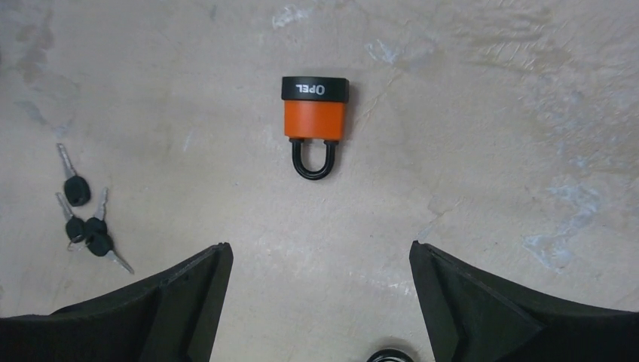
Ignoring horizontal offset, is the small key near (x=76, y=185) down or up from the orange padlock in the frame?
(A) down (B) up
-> A
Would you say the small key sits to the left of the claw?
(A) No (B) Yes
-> B
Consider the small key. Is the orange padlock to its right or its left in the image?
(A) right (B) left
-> A
